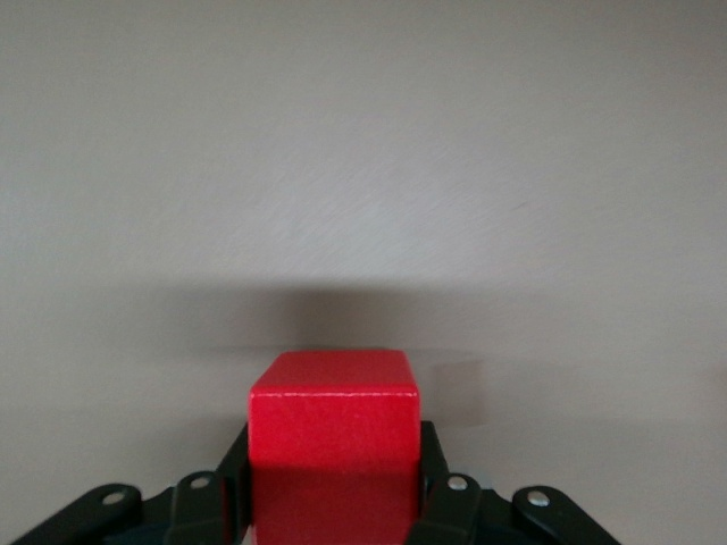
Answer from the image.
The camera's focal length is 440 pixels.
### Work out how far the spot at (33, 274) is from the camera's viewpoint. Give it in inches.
7.5 in

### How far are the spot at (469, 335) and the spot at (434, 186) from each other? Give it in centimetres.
6.8 cm

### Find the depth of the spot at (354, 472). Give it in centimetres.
13.1 cm

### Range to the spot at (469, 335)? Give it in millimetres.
198 mm

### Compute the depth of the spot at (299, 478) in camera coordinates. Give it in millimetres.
131 mm

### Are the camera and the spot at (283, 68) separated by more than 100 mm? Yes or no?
yes

